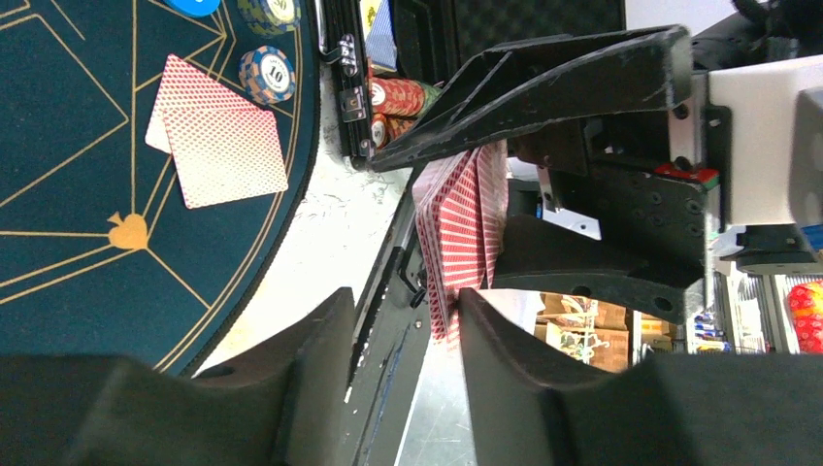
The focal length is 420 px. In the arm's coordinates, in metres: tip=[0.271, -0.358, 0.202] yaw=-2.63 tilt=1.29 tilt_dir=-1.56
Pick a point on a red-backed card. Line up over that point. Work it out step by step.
Red-backed card: pixel (189, 91)
Going straight down, the gripper lands at: (139, 289)
Gap right in the picture ≈ 0.017 m
Gap up in the picture ≈ 0.129 m
Picture right, in the arm's axes = (cos(yaw), sin(yaw)) = (cos(-2.63), sin(-2.63)) = (-0.872, -0.490)
Picture up, in the arm's axes = (-sin(yaw), cos(yaw)) = (0.490, -0.872)
Move = gap right × picture right + gap up × picture up = 0.017 × (-0.872, -0.490) + 0.129 × (0.490, -0.872) = (0.048, -0.121) m
New position = tip + move = (0.271, -0.358) + (0.048, -0.121) = (0.319, -0.479) m
Distance to move = √(0.048² + (-0.121)²) = 0.130 m
Lined up to begin with (within 0.02 m)? 0.130 ≥ 0.02, so no
